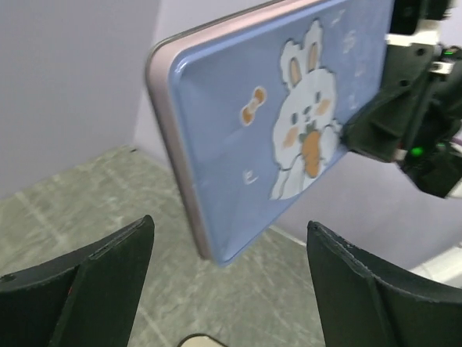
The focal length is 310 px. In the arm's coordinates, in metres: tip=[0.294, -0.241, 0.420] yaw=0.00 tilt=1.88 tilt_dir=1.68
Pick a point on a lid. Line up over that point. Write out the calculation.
Lid: at (256, 97)
Spot straight below the gripper: (228, 228)
Error right in the picture ≈ -0.006 m (measured parallel to the ground, though from here the point appears right of the landing spot)
Error up in the picture ≈ 0.020 m
Picture right, in the arm's axes = (cos(yaw), sin(yaw)) = (cos(0.00), sin(0.00)) = (1.000, 0.000)
Picture up, in the arm's axes = (-sin(yaw), cos(yaw)) = (0.000, 1.000)
Move = error right × picture right + error up × picture up = -0.006 × (1.000, 0.000) + 0.020 × (0.000, 1.000) = (-0.006, 0.020) m
Goal = tip + move = (0.294, -0.241) + (-0.006, 0.020) = (0.288, -0.221) m
Distance to move = √((-0.006)² + 0.020²) = 0.021 m
Lined up before moving (within 0.02 m)? 0.021 ≥ 0.02, so no
